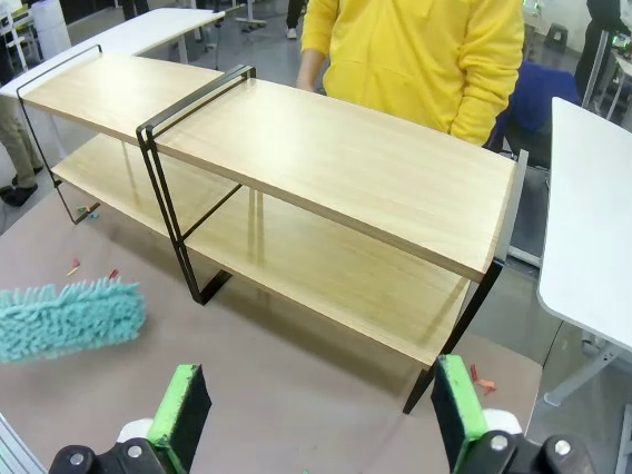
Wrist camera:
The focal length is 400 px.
* **the spot at [242, 155] depth value (mm):** 427
* **distance from camera to the teal fluffy duster near [53, 322] (mm):** 479
* **measured depth of the shelves near [322, 148] (mm):** 440
* **closest to lens, the spot at [547, 397] or the spot at [569, 374]:** spot at [547, 397]
* **more distant: the spot at [578, 199] or the spot at [147, 363]:** spot at [578, 199]
* **the spot at [221, 33] distance from lens (mm):** 3786
* **the teal fluffy duster near [53, 322] to the shelves near [322, 148] straight line (mm):** 439
* **Euclidean the spot at [578, 199]–the spot at [221, 33] (mm):** 3893
